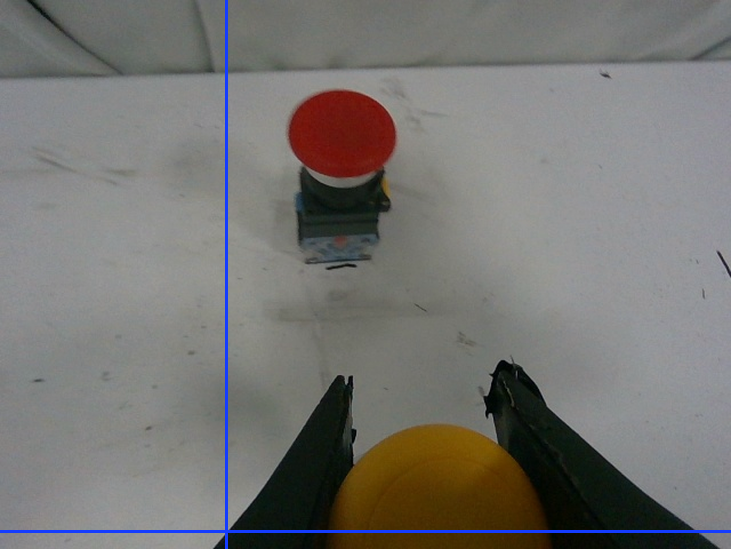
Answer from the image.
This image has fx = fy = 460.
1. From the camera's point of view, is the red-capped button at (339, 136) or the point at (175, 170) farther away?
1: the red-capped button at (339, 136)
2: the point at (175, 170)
2
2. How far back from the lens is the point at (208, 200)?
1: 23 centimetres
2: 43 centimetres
1
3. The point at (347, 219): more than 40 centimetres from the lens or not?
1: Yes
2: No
2
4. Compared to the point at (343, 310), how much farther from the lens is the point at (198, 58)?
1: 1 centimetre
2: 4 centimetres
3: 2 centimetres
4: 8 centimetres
2
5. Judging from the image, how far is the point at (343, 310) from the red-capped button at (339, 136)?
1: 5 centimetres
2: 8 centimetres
2
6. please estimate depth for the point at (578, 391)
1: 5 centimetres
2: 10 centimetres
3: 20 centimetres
3
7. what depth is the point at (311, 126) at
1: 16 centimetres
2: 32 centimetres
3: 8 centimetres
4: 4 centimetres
1
